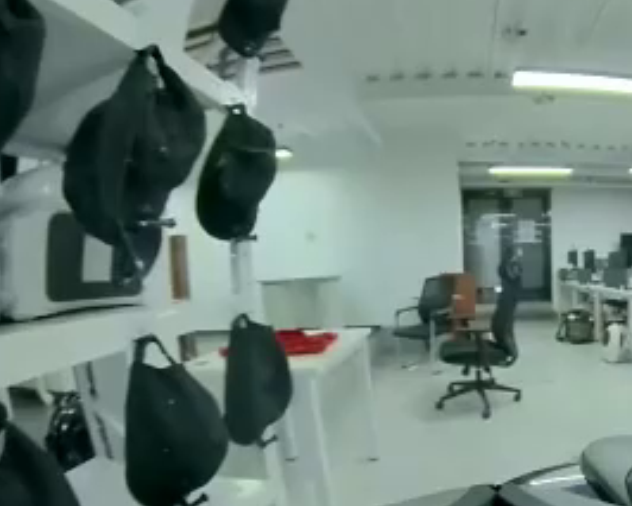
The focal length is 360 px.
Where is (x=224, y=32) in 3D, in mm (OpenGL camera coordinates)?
(-224, 463, -787)

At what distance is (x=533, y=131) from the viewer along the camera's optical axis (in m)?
3.955

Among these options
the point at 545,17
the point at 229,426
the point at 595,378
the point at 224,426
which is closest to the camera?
the point at 224,426

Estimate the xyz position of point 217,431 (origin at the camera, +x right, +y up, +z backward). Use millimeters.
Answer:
(-160, -251, -529)

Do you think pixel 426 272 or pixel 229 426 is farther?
pixel 426 272

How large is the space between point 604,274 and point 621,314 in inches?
22.12

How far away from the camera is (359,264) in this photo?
179.16 inches

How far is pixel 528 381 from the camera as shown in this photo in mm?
2613

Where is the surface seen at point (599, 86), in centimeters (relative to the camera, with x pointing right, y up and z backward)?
(196.1, 139.3, -205.8)

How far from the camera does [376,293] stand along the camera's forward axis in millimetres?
4451

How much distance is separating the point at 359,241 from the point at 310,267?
2.324 feet

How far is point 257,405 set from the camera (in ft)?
2.295

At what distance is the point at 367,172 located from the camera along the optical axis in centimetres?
462.0

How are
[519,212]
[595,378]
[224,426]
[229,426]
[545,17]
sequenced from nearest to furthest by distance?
[224,426] < [229,426] < [545,17] < [595,378] < [519,212]

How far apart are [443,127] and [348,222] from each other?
1.669 metres

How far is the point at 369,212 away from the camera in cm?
456.3

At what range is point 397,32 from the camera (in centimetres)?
265.5

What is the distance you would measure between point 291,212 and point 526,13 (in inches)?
137.20

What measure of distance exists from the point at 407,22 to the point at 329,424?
9.875ft

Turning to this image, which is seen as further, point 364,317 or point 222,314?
point 364,317

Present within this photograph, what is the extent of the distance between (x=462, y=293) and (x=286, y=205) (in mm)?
2500

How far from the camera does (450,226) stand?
13.852ft

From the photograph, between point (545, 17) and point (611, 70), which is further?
point (611, 70)
